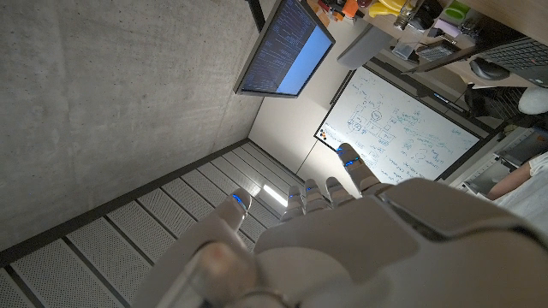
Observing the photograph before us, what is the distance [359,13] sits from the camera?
95.9cm

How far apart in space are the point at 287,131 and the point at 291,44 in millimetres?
1735

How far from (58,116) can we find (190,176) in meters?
1.030

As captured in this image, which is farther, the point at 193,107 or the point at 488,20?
the point at 193,107

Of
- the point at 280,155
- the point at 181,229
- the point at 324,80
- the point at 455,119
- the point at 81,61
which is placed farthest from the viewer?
the point at 280,155

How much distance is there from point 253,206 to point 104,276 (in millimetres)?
1119

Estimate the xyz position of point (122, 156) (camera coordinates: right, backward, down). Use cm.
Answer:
(-96.1, -119.2, -4.2)

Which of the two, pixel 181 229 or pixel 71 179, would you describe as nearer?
pixel 71 179

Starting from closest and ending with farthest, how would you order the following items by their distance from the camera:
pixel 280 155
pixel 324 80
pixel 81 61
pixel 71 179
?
1. pixel 81 61
2. pixel 71 179
3. pixel 324 80
4. pixel 280 155

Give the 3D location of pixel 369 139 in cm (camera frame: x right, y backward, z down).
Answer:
(95.0, -190.8, -22.6)

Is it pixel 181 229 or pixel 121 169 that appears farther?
pixel 181 229

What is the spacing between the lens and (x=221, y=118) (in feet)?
6.359

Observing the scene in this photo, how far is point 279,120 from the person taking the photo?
2523mm

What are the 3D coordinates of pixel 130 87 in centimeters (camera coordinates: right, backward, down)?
(-76.8, -101.0, -37.1)

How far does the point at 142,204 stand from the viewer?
4.610 feet

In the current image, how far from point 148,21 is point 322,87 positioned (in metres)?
1.717

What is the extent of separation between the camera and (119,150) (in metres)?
1.154

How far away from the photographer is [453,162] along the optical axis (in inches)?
65.94

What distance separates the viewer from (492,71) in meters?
0.663

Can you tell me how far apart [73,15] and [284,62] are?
80.3cm

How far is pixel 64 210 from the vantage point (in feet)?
3.520

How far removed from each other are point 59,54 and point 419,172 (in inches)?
97.85

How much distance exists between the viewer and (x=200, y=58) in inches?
51.30
